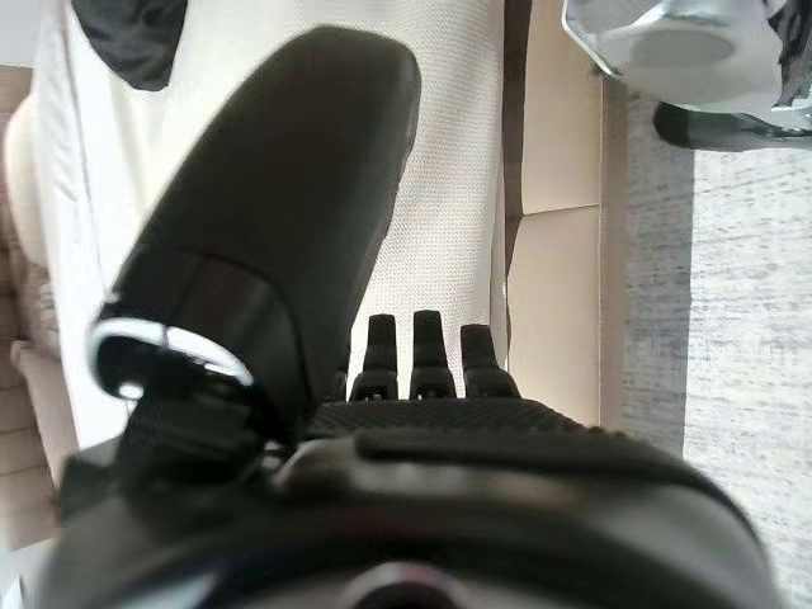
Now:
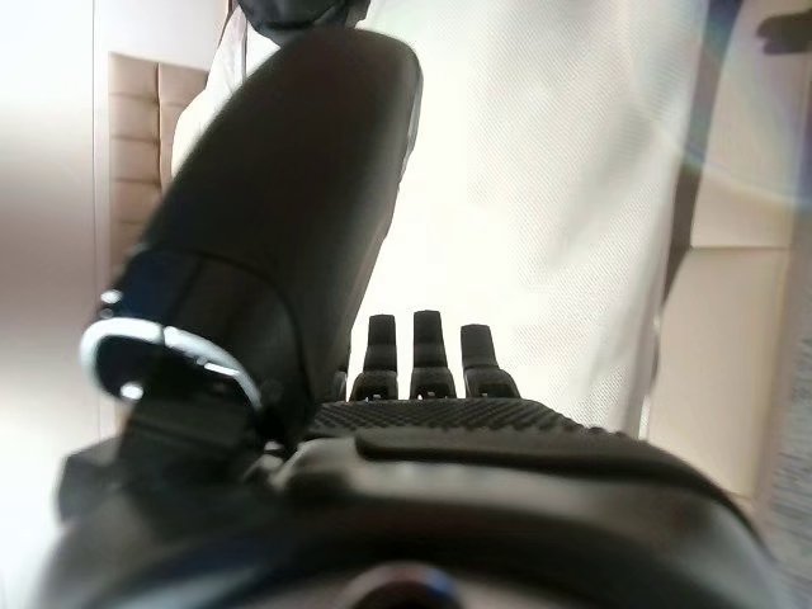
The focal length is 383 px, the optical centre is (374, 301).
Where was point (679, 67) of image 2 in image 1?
[480, 36]
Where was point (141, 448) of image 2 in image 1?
on the gripper
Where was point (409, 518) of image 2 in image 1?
on the gripper
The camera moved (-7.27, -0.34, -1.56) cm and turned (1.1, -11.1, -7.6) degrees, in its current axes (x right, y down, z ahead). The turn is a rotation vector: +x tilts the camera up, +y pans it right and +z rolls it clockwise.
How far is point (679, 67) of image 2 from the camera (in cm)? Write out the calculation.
In image 1: (480, 36)
Lens distortion: small
Corrected for the turn = (480, 36) rotated by (-1.1, 11.1, 7.6) degrees = (601, 47)
Shift in x = 601 - 679 = -78 px
Pixels from centre = 601 - 374 = 227 px
Depth = (focal length * move right - pixels from centre * move ahead) / shift = (383 * (-7.27) - 227 * (-1.56)) / (-78) = (-2784.41 - (-354.12)) / (-78) = -2430.29 / (-78) = 31.2 cm
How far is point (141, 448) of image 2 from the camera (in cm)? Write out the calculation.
In image 1: it moves with the camera, so can't triangulate
Depth: about 5.3 cm
